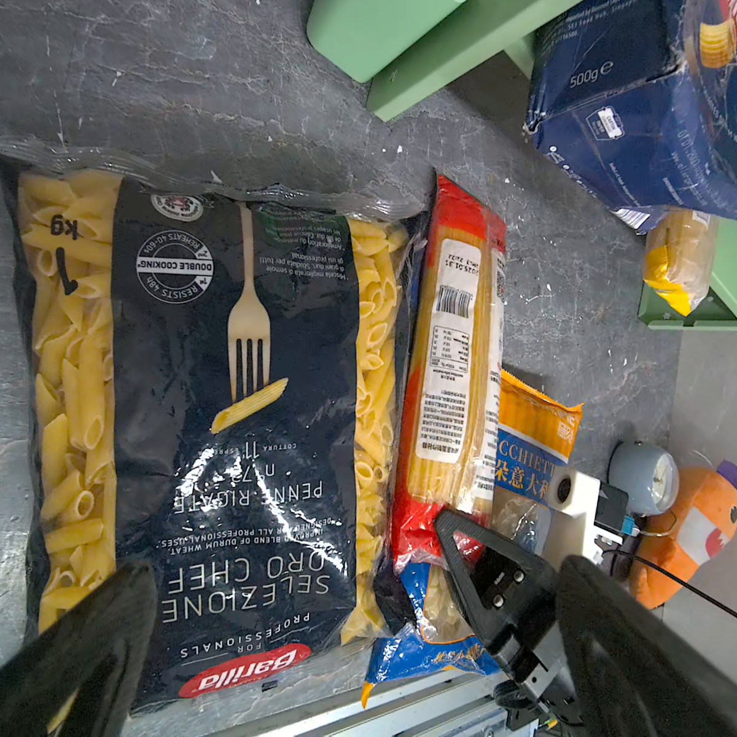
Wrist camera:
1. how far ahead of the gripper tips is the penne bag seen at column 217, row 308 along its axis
~4.3 in
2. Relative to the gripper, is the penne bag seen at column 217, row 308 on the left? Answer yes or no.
Yes
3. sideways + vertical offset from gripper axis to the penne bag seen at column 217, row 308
2.3 in to the left, 0.9 in up
